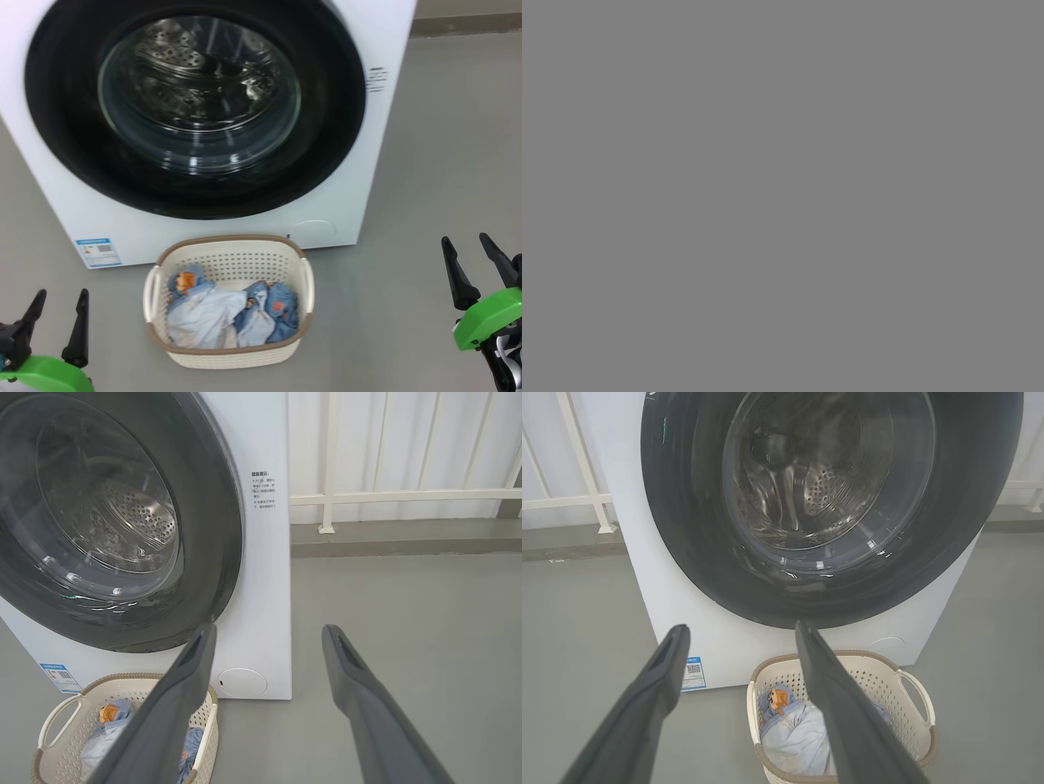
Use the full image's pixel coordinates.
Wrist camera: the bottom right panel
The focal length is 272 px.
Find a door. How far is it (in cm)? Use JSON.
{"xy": [685, 528], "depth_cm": 35.7}
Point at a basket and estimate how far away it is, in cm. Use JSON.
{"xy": [916, 713], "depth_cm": 43.9}
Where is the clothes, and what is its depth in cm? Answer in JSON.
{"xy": [791, 734], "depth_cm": 44.7}
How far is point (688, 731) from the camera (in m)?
0.533
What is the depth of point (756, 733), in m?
0.398
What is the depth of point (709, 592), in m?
0.417
